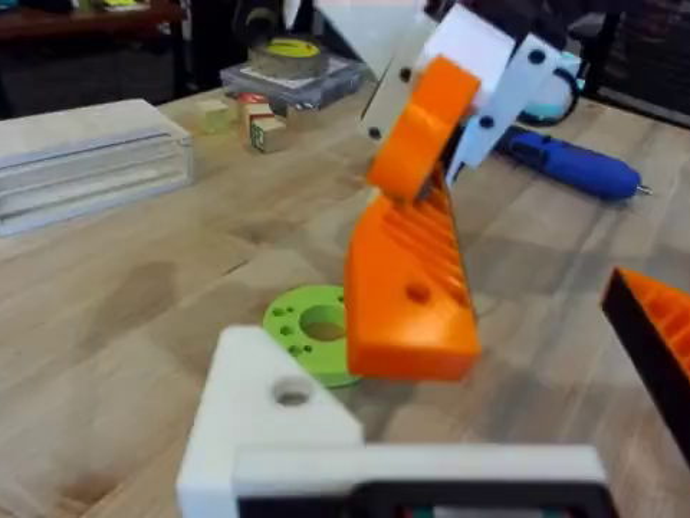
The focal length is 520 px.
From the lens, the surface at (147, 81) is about 302.0 centimeters away.
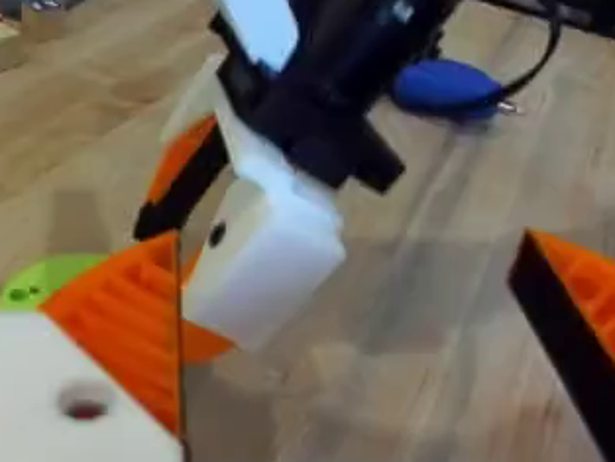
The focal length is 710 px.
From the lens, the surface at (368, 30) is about 25.8 centimeters away.
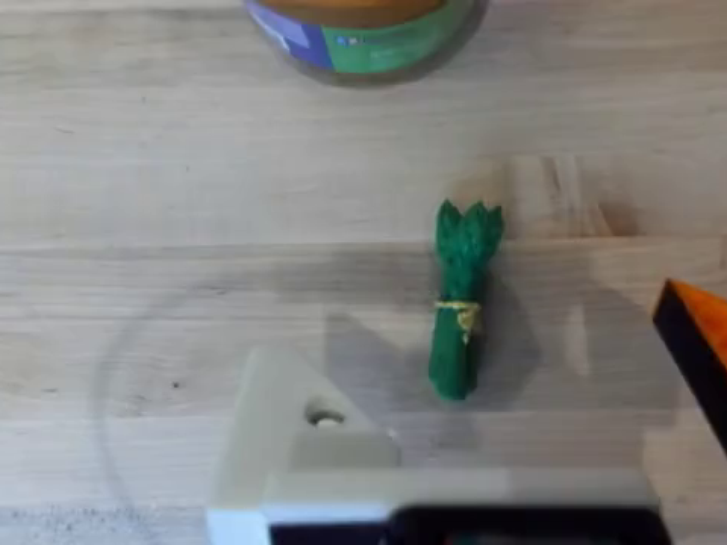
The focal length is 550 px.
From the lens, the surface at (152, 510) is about 29.8 centimeters away.
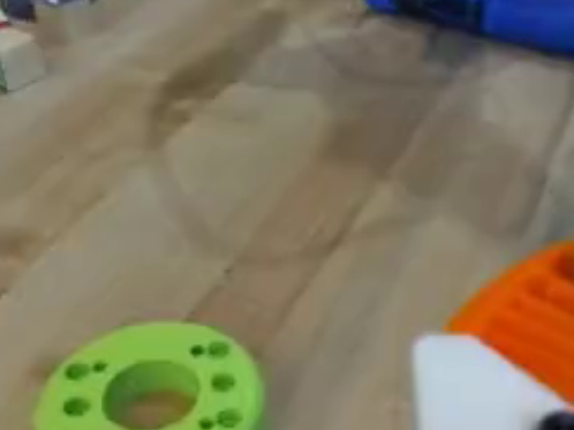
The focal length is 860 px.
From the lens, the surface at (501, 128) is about 54.3 centimeters away.
